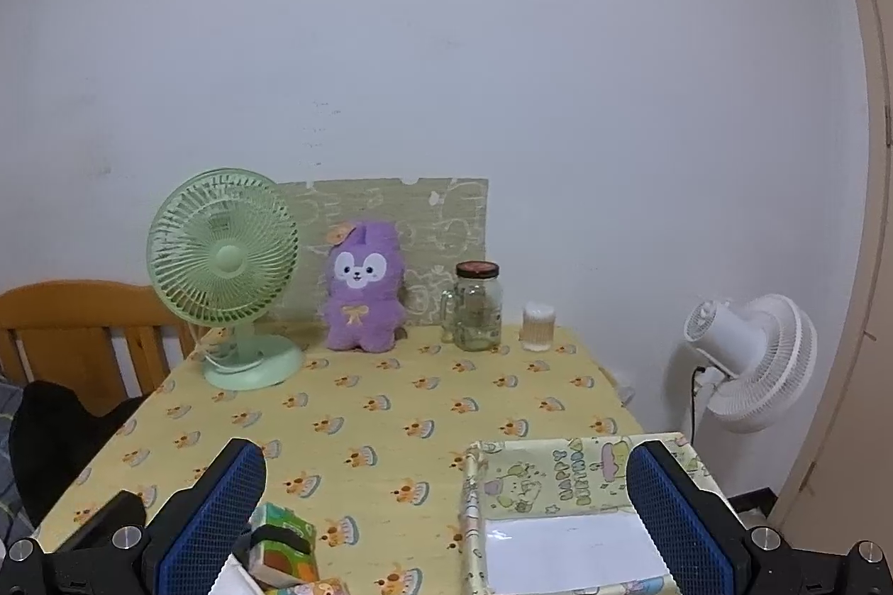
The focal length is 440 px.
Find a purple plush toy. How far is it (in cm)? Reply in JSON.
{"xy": [363, 311], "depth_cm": 70.8}
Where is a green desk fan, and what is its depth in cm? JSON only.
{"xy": [221, 247], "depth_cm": 48.8}
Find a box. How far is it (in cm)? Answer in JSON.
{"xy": [548, 520], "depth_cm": 36.1}
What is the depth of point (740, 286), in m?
0.834
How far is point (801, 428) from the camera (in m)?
1.002
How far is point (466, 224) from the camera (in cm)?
77.7
